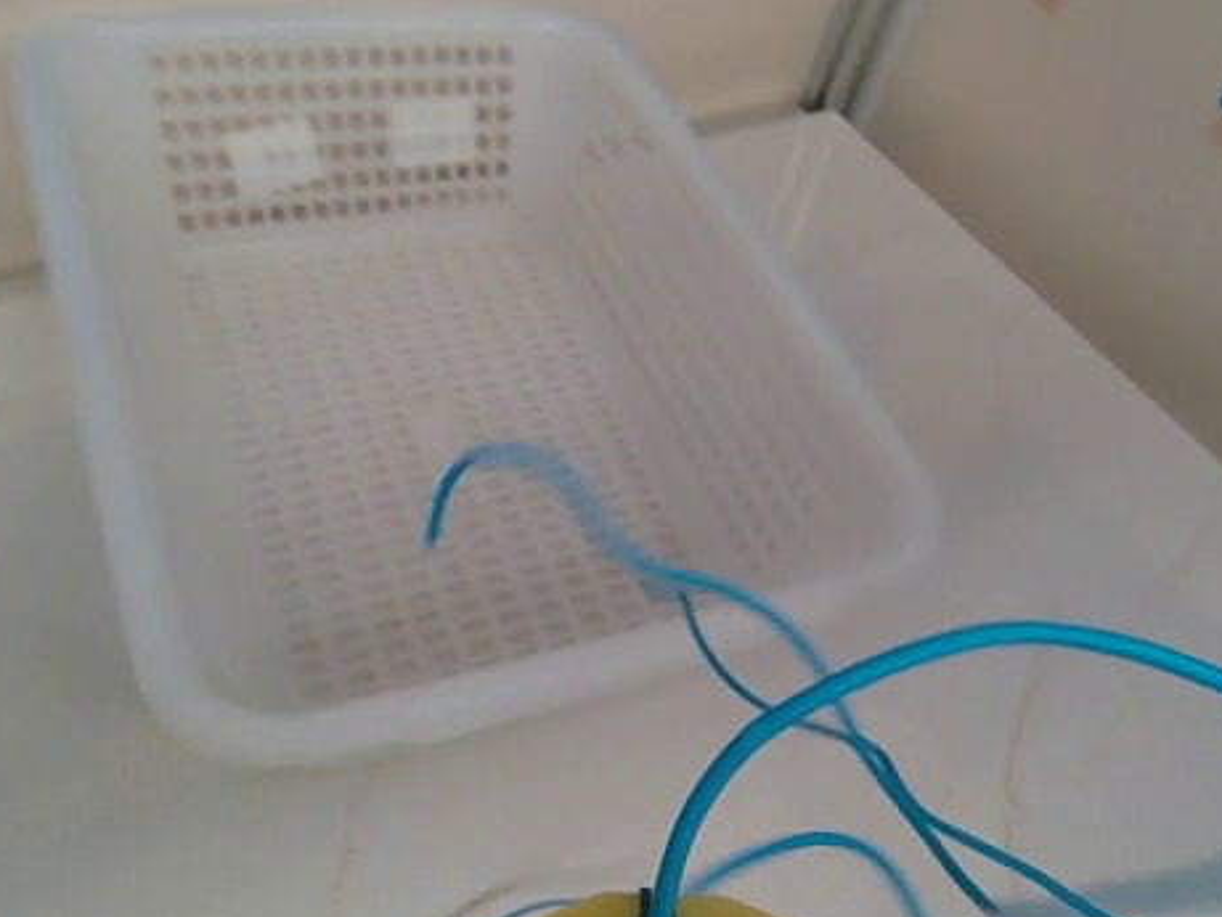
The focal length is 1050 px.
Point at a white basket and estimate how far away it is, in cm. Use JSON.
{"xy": [542, 698], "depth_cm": 29.2}
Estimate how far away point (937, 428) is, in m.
0.548
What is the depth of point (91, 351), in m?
0.323
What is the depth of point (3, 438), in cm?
41.8
